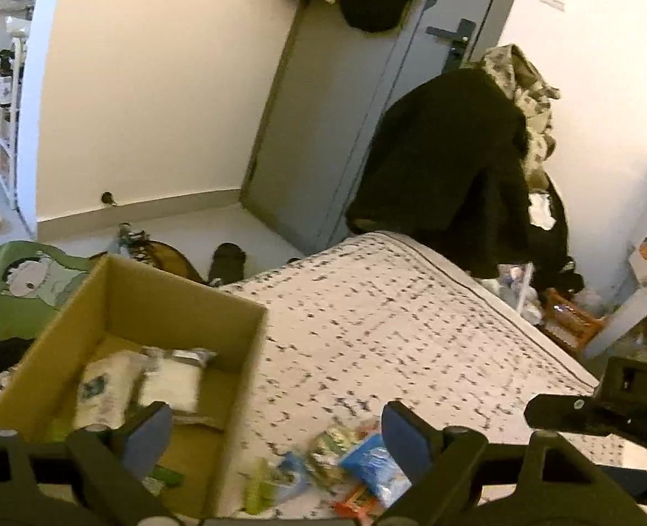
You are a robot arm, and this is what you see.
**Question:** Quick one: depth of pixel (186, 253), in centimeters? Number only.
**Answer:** 131.7

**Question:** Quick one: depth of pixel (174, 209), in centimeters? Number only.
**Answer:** 148.4

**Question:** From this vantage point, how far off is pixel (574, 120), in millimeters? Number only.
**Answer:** 925

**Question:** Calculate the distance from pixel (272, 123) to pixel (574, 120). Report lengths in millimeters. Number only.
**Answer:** 1124

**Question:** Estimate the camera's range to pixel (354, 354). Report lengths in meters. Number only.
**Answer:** 0.464

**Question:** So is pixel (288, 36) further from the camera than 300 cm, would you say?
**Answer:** no

